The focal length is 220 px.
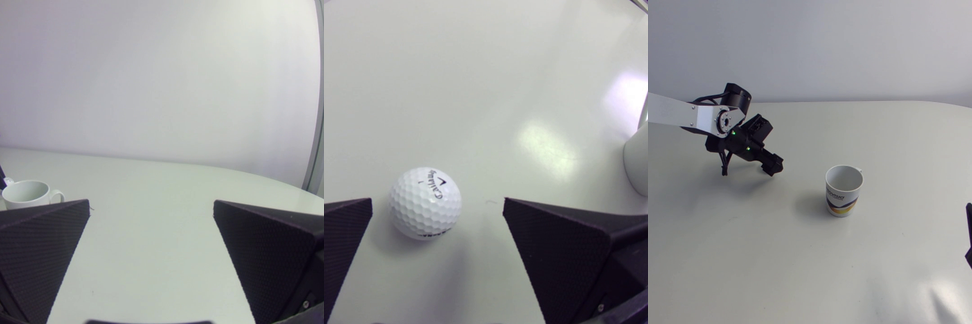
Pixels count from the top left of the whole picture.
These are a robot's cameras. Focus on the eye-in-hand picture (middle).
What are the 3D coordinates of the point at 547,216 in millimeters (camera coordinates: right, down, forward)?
(24, 20, 77)

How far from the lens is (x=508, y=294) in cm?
13.1

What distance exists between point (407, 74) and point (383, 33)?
0.083 meters

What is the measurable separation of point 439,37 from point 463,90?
83 mm

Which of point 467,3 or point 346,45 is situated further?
point 467,3

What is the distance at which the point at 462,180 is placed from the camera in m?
0.153

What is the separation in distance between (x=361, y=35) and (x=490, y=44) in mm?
155

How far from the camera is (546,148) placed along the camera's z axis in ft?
0.578

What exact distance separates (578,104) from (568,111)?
20 millimetres

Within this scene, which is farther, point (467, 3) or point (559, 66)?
point (467, 3)

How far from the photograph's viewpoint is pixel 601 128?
0.649 ft

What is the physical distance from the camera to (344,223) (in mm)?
71

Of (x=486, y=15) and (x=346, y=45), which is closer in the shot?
(x=346, y=45)

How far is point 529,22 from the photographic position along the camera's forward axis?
0.246 m

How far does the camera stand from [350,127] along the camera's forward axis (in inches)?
5.92

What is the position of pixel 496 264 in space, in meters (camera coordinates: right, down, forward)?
(0.010, 0.070, 0.137)

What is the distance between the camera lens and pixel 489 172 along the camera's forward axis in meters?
0.159
